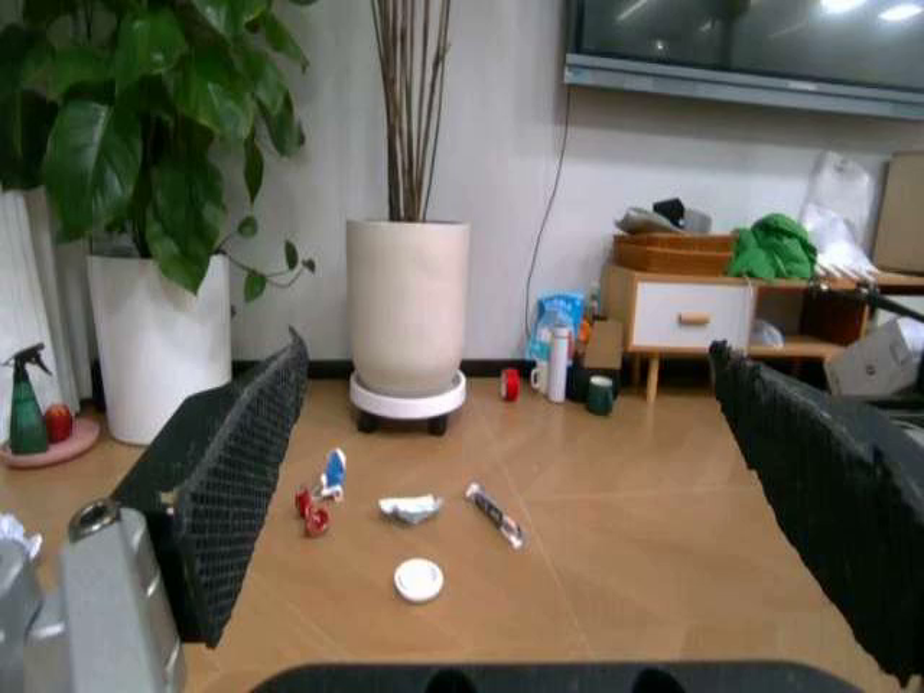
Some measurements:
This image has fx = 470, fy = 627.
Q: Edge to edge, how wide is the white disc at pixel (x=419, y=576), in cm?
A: about 8.7 cm
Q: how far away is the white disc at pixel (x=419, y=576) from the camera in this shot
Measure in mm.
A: about 919 mm
